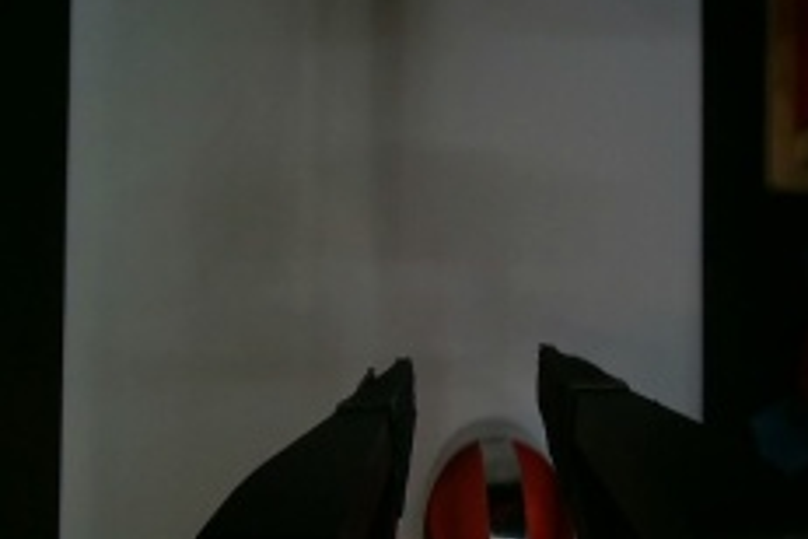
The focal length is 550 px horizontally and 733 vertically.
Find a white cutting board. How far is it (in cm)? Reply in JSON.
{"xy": [351, 183], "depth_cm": 23.8}
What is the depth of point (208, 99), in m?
0.24
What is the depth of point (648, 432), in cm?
9.5
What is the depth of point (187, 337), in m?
0.23
